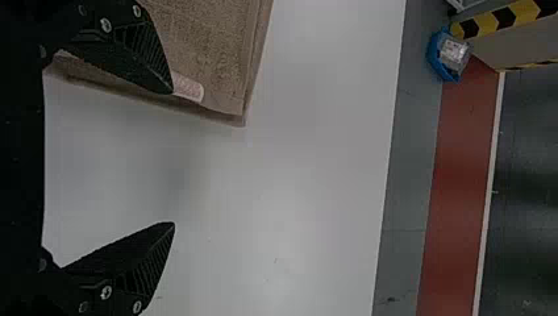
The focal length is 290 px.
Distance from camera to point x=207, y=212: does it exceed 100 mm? yes
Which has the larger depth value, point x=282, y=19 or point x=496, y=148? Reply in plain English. point x=496, y=148
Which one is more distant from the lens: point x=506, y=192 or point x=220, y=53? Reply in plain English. Point x=506, y=192.
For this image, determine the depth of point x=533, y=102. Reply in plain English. Estimated at 2824 mm.
